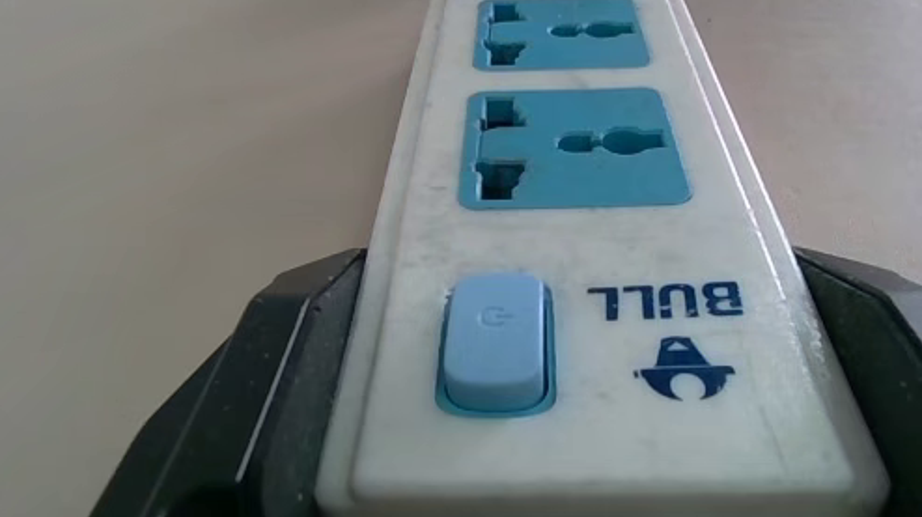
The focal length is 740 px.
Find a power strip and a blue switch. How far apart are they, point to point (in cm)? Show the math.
Power strip: at (598, 435), depth ≈ 7.1 cm
Blue switch: at (497, 342), depth ≈ 7.7 cm
Difference in the image plane ≈ 1.3 cm
Depth difference = 7.7 − 7.1 = 0.6 cm
Total distance = √(difference in the image plane² + depth difference²) = √(1.3² + 0.6²) = 1.4 cm
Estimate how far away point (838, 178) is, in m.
0.154
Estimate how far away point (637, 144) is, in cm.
11.7
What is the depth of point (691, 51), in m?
0.140
